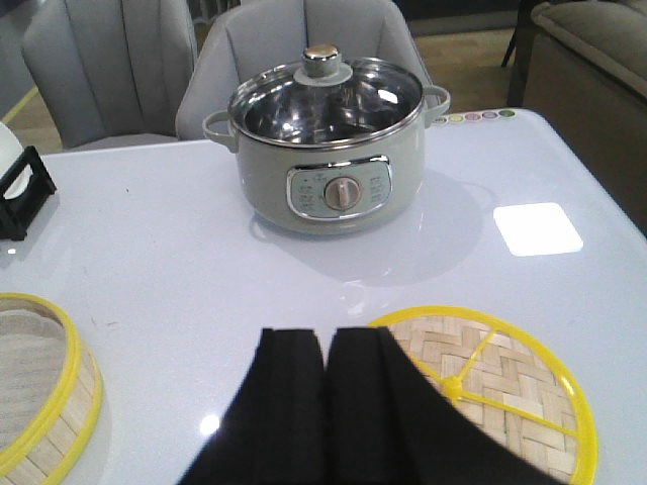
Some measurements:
Query: Given 20 centimeters, is point (162, 285) nearer the camera than that?
Result: no
Query: Does point (185, 275) appear deeper in the image than point (63, 394)?
Result: yes
Query: how much behind point (162, 336) is point (621, 101)
Answer in cm.
Result: roughly 68.0 centimeters
Query: Which of these two is further from the camera: point (265, 377), point (548, 265)?
Result: point (548, 265)
Query: What's the as-the-crow-flies distance from point (185, 275) to point (621, 101)? Answer in cm.
Result: roughly 113.4 centimeters
Query: For the log: distance between point (548, 265) and point (265, 377)? Answer in cm.
Result: roughly 53.6 centimeters
